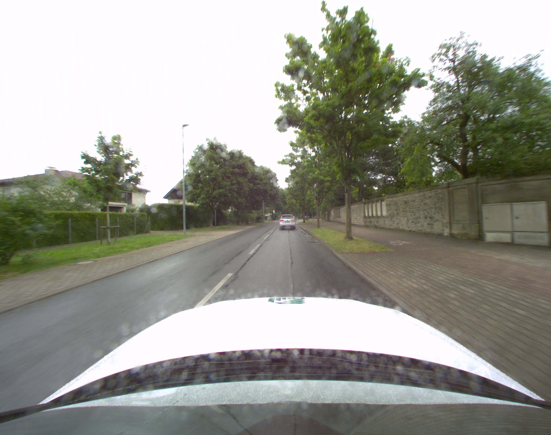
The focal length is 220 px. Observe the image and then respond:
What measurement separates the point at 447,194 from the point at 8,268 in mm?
16188

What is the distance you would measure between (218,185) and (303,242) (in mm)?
16455

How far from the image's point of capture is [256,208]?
3825cm

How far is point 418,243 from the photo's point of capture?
8.65 m

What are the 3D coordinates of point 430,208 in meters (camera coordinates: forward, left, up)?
(11.17, -7.93, 0.49)

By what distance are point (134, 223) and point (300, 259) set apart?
1791cm

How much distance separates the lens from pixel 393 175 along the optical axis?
92.9 ft

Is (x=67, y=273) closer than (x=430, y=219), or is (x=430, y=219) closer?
(x=67, y=273)

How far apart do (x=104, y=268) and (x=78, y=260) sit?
226 cm

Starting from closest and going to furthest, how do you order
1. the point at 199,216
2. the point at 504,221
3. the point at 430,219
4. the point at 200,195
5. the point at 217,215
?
the point at 504,221 → the point at 430,219 → the point at 200,195 → the point at 199,216 → the point at 217,215

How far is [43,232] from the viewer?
7.71 m

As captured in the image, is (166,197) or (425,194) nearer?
(425,194)

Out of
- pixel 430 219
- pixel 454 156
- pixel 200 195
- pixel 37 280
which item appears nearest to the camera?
pixel 37 280

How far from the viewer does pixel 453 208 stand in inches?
381

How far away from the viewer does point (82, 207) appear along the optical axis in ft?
63.4

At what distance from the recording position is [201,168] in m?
24.3

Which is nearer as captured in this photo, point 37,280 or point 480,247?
point 37,280

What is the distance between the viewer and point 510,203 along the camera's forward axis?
297 inches

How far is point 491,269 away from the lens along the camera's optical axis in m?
4.88

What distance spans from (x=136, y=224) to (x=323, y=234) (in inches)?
646

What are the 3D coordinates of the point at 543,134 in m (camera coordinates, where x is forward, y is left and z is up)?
(6.51, -8.23, 2.52)

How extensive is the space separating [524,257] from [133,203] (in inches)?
1575

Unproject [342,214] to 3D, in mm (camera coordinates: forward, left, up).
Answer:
(30023, -9060, 371)
